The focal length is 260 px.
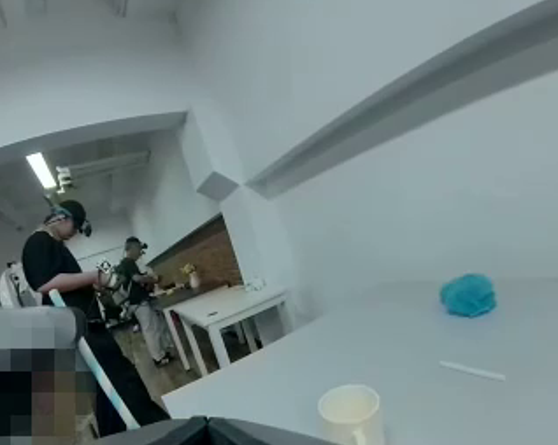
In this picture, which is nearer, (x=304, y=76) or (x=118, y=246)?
(x=304, y=76)

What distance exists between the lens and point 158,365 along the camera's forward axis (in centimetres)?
250.4

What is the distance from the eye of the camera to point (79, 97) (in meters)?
1.405

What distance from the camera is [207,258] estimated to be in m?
3.093

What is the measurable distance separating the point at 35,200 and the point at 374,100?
6.236 metres

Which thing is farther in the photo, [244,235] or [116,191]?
[116,191]

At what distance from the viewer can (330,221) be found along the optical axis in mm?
1532

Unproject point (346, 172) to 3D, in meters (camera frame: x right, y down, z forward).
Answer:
(0.340, -0.254, 1.398)

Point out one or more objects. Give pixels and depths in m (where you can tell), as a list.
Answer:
- straw (471, 370)
- cup (350, 410): 0.328 m

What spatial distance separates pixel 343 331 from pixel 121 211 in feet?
19.027

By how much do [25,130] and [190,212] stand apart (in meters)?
1.923

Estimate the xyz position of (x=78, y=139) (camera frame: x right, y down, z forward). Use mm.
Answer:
(-1268, -629, 1460)

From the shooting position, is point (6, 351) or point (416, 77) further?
point (416, 77)

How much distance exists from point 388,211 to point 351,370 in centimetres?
88.1

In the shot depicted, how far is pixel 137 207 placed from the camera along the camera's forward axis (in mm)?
5125

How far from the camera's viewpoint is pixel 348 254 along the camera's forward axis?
147.0 centimetres

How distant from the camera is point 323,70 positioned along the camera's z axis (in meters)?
1.183

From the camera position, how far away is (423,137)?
1.071 meters
